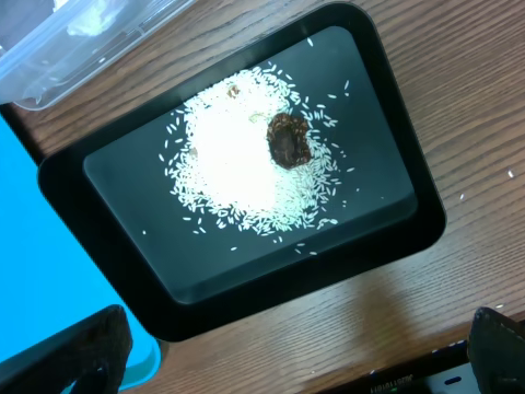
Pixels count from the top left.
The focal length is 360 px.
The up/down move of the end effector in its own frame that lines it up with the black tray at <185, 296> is 162 millimeters down.
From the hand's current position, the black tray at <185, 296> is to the left.
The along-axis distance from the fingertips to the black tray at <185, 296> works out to 202 millimeters.
